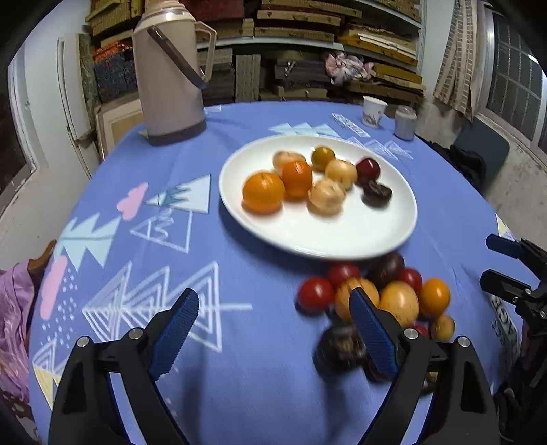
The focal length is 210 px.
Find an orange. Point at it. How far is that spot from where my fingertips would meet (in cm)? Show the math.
Where the fingertips would meet: pixel (274, 288), depth ≈ 13.1 cm
Orange: pixel (263, 187), depth ≈ 21.7 cm
Ahead = object depth - fingertip depth = 21.7 - 13.1 = 8.6 cm
Right of the fingertips ≈ -1.2 cm
Down from the fingertips ≈ -8.2 cm
Total distance = √(ahead² + right² + down²) = √(8.6² + (-1.2)² + (-8.2)²) = 11.9 cm
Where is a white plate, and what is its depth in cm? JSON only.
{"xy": [361, 232], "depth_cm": 22.9}
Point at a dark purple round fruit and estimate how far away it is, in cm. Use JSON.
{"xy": [376, 195], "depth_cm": 24.5}
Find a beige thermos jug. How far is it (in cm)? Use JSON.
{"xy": [171, 80], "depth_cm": 31.2}
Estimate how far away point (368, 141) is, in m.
0.43
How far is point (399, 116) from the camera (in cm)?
44.2
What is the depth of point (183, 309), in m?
0.09
